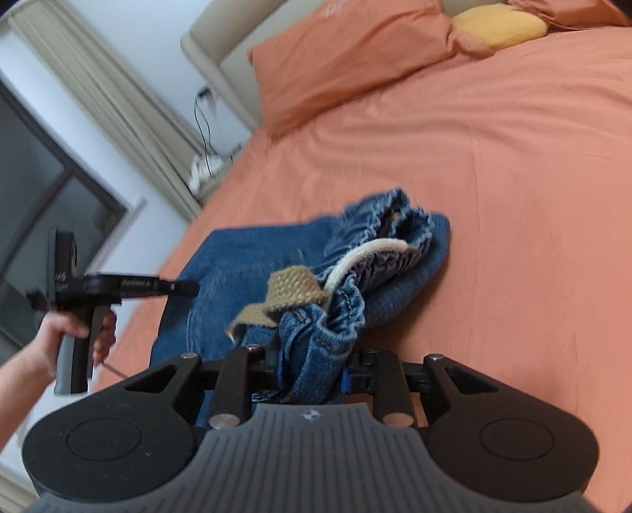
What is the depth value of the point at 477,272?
around 7.6 inches

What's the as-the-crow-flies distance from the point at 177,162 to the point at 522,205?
around 65.9 inches

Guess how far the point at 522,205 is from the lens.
around 7.7 inches

